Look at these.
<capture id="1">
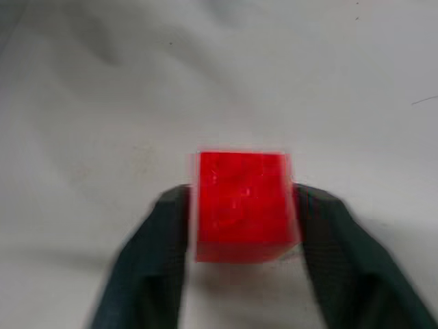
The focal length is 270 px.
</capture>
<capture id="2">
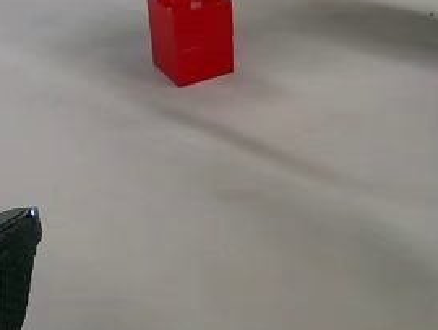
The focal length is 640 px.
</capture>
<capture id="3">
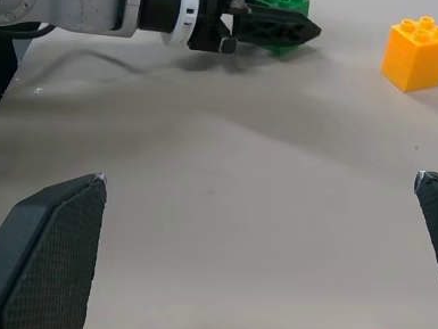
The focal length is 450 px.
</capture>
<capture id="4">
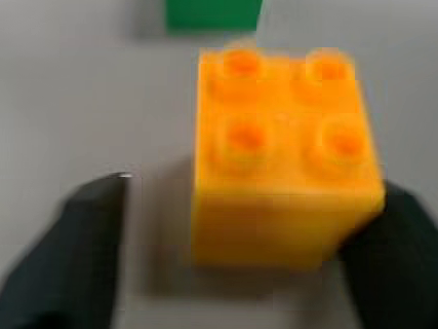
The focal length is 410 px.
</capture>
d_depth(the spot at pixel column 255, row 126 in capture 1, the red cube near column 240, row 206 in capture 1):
2 inches
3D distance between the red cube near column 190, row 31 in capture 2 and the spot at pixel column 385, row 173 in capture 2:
4 inches
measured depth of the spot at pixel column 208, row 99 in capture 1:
6 inches
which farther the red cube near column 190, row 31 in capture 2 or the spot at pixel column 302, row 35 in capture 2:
the spot at pixel column 302, row 35 in capture 2
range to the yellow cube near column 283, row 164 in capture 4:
3 inches
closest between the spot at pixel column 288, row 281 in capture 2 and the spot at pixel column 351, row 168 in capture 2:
the spot at pixel column 288, row 281 in capture 2
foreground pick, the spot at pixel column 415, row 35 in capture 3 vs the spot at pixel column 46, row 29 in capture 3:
the spot at pixel column 415, row 35 in capture 3
